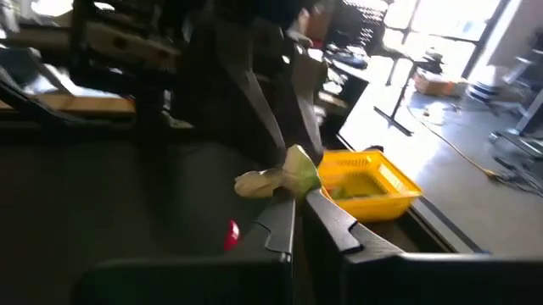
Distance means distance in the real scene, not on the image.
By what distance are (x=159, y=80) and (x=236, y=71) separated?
56 mm

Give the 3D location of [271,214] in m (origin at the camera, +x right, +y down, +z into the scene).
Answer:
(-0.002, 0.018, 0.080)

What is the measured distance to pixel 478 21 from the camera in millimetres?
4336

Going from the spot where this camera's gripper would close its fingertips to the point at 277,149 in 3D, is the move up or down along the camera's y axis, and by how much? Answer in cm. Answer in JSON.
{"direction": "up", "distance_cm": 2.0}

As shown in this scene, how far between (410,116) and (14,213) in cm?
394.6

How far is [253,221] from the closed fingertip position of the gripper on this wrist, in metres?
0.268

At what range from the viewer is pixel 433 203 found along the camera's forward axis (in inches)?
80.45

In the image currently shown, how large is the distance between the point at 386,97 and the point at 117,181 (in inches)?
154.24

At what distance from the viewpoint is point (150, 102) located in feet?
1.534

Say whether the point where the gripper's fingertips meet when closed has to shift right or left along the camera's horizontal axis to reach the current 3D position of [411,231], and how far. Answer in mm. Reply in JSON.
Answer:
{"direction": "right", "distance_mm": 181}

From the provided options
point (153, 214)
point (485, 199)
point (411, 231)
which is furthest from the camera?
point (485, 199)

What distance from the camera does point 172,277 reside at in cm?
3.5

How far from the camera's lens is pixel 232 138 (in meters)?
0.132

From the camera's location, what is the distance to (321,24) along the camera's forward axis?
223.6 centimetres

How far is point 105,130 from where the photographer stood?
1.548 ft

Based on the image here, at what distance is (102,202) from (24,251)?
0.282 ft

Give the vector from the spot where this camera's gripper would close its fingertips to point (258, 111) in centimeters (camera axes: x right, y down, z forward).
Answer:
(-1.9, -3.7, 1.2)

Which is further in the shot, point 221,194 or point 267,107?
point 221,194

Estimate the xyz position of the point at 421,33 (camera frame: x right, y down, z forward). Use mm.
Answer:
(2244, -1870, 4265)

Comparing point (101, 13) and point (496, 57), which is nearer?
point (101, 13)

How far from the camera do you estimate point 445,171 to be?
251.2cm

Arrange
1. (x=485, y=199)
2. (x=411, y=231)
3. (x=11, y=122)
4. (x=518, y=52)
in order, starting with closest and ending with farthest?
(x=411, y=231) → (x=11, y=122) → (x=485, y=199) → (x=518, y=52)

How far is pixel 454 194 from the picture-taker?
86.45 inches

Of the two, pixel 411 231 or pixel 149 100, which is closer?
pixel 411 231

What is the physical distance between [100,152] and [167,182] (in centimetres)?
13.1

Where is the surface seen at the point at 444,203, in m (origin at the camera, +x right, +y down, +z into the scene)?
(1.260, 0.382, 2.069)

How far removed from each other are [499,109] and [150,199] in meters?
5.694
